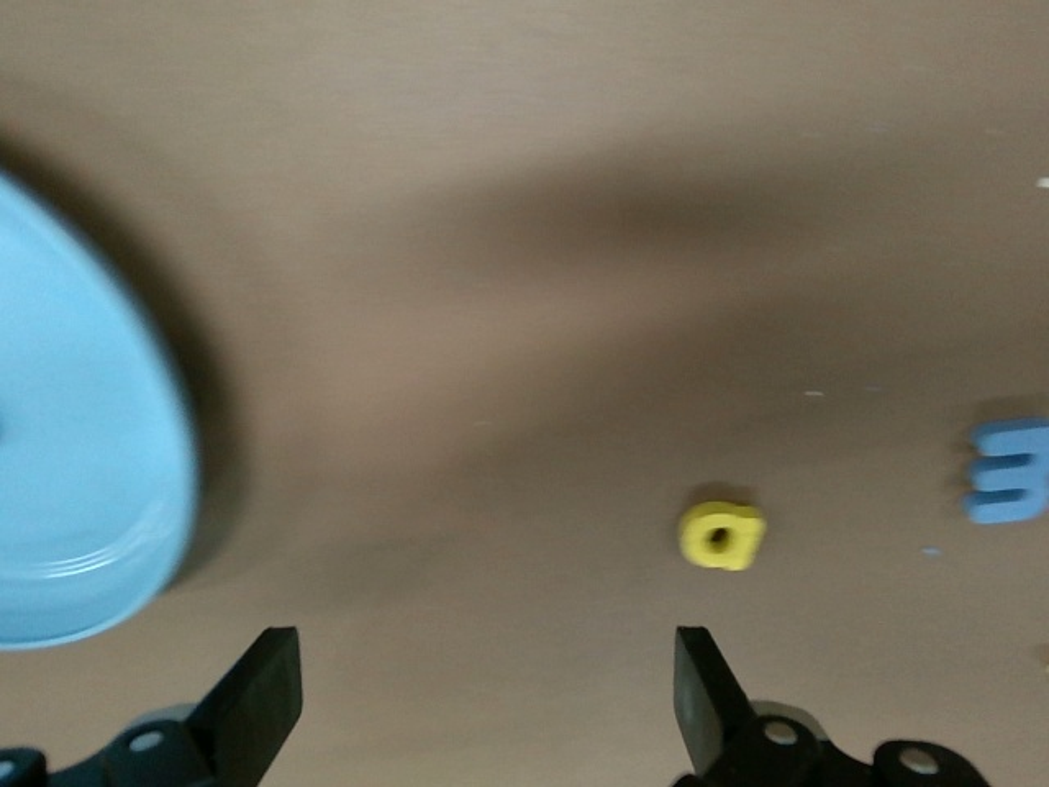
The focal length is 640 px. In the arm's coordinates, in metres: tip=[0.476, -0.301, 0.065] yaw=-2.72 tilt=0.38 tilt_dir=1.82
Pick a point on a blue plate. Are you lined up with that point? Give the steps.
Blue plate: pixel (95, 427)
Where the gripper would land: (512, 485)
Offset right in the picture ≈ -0.142 m
Offset up in the picture ≈ 0.028 m
Picture right, in the arm's axes = (cos(yaw), sin(yaw)) = (cos(-2.72), sin(-2.72)) = (-0.912, -0.409)
Picture up, in the arm's axes = (-sin(yaw), cos(yaw)) = (0.409, -0.912)
Move = offset right · picture right + offset up · picture up = -0.142 · (-0.912, -0.409) + 0.028 · (0.409, -0.912) = (0.141, 0.033) m
New position = tip + move = (0.476, -0.301) + (0.141, 0.033) = (0.617, -0.268) m
Length of the move = √(0.141² + 0.033²) = 0.145 m
Lined up (within 0.02 m)? 0.145 ≥ 0.02, so no
